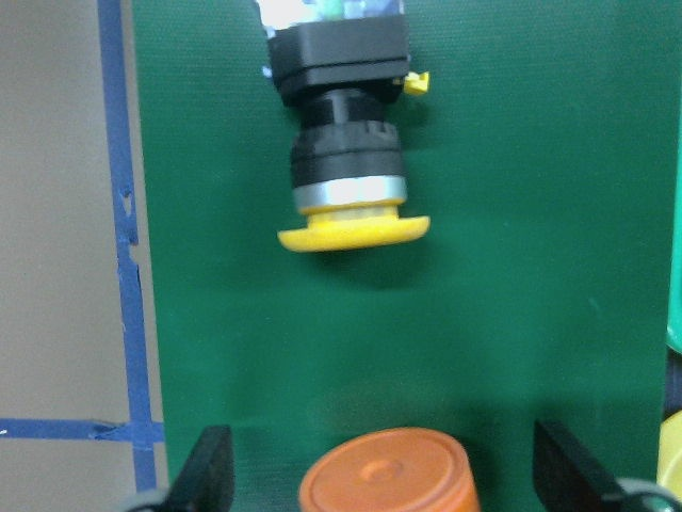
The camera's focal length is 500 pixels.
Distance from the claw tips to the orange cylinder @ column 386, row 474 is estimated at 2.8 centimeters.
